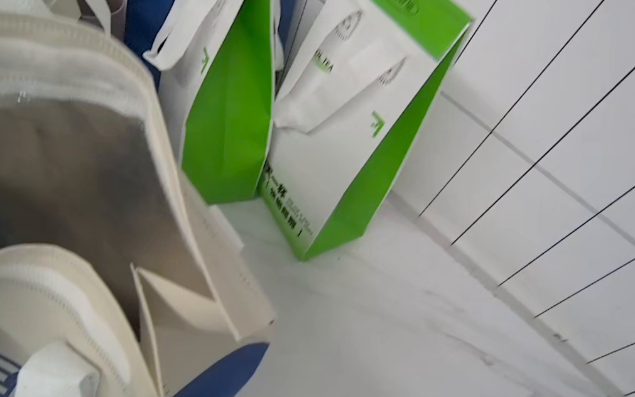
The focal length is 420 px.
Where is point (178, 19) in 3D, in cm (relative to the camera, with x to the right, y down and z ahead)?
(-11.7, -13.6, 35.3)

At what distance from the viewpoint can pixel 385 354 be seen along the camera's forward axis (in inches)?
17.87

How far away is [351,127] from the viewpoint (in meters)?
0.388

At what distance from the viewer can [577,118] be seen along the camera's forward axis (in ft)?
1.531

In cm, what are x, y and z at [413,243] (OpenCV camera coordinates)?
(12.1, 5.7, 56.7)

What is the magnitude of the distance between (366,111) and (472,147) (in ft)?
0.718

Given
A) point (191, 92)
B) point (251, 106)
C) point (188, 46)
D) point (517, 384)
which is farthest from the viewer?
point (517, 384)

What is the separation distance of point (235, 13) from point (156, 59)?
0.272ft

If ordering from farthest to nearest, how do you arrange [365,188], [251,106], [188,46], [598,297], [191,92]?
1. [598,297]
2. [365,188]
3. [251,106]
4. [191,92]
5. [188,46]

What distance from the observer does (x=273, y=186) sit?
19.05 inches

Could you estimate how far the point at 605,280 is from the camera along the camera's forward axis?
50.9 centimetres

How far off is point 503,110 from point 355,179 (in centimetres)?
20.7

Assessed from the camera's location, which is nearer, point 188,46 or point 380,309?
point 188,46

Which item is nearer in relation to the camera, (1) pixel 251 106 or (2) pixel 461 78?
(1) pixel 251 106

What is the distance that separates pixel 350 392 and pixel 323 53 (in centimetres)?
30.0

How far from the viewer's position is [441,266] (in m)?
0.559

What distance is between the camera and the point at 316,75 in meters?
0.391

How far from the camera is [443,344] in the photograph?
48.6cm

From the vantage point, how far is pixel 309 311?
1.487 ft

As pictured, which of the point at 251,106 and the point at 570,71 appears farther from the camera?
the point at 570,71

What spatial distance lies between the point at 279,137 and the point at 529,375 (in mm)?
381

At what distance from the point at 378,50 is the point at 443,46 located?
0.050 metres

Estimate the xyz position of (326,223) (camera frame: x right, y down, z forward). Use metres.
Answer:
(0.007, 0.027, 0.446)
